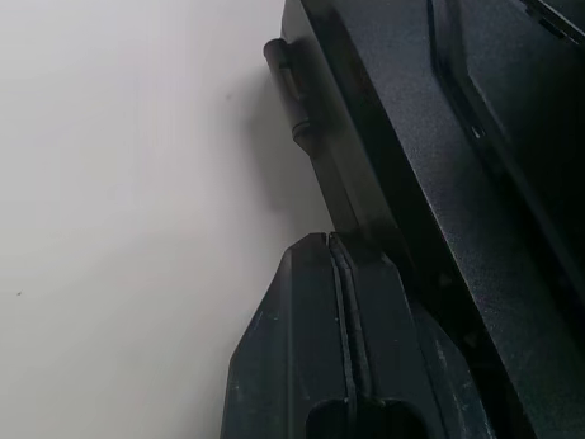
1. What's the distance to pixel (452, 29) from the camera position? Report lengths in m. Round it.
0.10 m.
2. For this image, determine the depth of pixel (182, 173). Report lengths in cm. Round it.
Roughly 11 cm.
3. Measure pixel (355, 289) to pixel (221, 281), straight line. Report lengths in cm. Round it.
I'd say 3 cm.
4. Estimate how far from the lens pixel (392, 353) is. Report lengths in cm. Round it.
Pixel (392, 353) sits about 6 cm away.
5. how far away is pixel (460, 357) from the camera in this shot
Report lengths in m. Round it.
Close to 0.06 m.
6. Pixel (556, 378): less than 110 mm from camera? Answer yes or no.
yes
